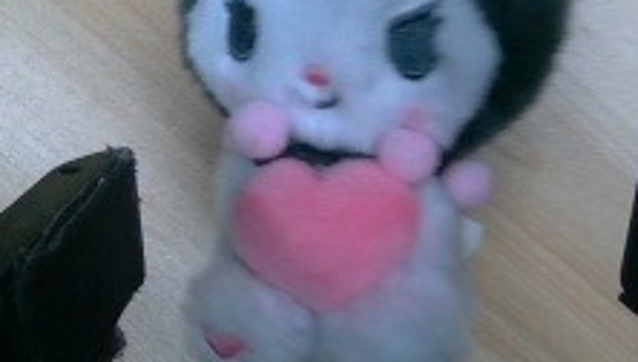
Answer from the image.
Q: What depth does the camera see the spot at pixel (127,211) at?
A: 90 mm
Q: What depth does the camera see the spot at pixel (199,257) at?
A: 153 mm
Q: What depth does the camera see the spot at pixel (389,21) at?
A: 99 mm
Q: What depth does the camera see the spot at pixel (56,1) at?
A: 150 mm
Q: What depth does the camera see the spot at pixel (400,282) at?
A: 107 mm
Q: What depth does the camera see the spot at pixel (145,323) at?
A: 155 mm
